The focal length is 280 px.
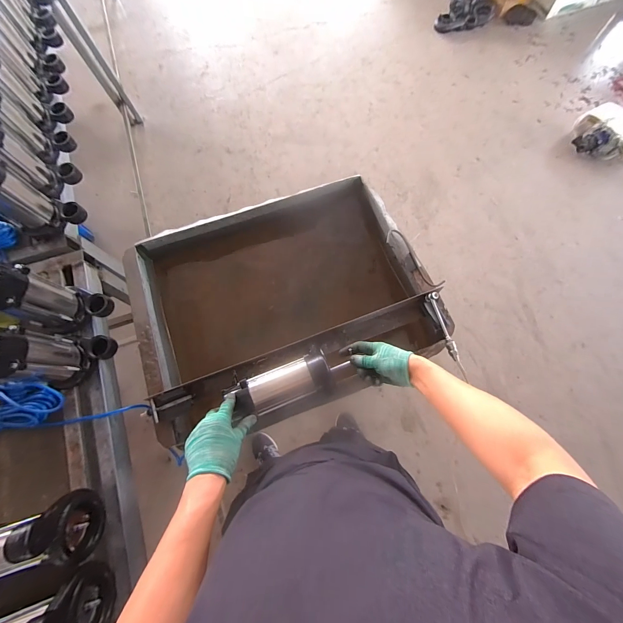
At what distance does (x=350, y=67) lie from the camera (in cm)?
225.3

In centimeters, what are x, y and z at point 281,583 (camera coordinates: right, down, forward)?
(-2.6, 23.9, 25.0)

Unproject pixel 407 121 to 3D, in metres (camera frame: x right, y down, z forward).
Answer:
(0.696, -1.371, 2.055)

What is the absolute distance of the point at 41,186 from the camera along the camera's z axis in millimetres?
815

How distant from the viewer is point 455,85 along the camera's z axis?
2060mm

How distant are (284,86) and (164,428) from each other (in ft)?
8.05

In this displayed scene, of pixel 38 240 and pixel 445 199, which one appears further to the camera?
pixel 445 199

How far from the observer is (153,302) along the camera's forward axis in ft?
2.67

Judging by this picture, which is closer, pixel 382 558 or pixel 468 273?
pixel 382 558

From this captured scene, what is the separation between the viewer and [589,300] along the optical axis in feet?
5.34

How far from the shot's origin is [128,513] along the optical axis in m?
0.66

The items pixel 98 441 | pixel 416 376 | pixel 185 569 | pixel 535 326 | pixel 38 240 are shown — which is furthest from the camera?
pixel 535 326

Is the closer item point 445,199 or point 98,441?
point 98,441

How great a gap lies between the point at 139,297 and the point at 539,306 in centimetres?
192.9

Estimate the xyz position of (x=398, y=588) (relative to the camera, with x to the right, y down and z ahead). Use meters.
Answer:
(0.064, 0.204, 0.209)

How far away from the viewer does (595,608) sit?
0.573 feet

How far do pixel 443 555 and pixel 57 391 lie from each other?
2.661 ft

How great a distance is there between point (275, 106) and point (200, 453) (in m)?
2.31

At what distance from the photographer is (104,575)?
0.55 metres

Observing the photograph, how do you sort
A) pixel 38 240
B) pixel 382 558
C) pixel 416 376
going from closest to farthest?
pixel 382 558 < pixel 416 376 < pixel 38 240

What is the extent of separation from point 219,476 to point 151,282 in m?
0.60

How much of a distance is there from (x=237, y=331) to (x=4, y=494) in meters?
0.65

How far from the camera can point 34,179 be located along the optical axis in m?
0.80
